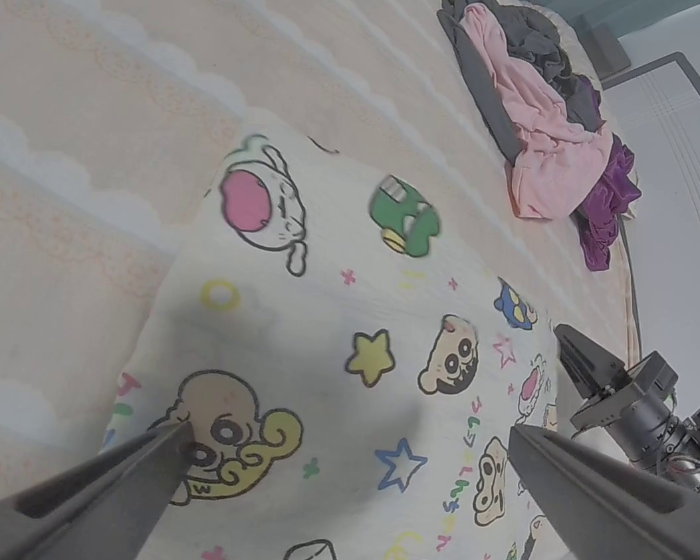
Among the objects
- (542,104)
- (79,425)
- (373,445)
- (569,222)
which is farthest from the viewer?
(569,222)

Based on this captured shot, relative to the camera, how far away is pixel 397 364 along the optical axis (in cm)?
14.0

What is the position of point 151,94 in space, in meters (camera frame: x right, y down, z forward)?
(-0.086, -0.079, 0.124)

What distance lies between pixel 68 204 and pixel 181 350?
2.68 inches

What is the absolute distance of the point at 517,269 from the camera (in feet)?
1.034

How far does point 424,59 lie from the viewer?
0.284 meters

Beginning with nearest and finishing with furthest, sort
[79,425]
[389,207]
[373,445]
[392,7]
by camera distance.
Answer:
1. [79,425]
2. [373,445]
3. [389,207]
4. [392,7]

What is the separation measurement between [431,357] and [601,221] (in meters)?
0.498

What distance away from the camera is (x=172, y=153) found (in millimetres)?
127

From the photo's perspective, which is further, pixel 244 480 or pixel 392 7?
pixel 392 7

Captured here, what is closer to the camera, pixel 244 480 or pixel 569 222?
pixel 244 480

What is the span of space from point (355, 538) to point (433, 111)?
0.968 feet

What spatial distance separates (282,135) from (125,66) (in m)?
0.077

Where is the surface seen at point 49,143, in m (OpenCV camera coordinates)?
(-0.110, -0.049, 0.095)

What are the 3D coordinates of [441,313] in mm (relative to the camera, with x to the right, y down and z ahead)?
(46, 17, 172)

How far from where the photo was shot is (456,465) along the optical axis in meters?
0.151

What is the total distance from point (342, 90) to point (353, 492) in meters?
0.216

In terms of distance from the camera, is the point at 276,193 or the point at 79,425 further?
the point at 276,193

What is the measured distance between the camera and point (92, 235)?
103 millimetres

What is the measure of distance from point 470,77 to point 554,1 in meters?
1.448

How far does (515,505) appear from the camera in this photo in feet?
0.625

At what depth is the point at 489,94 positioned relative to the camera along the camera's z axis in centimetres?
33.8

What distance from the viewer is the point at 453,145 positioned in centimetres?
27.9
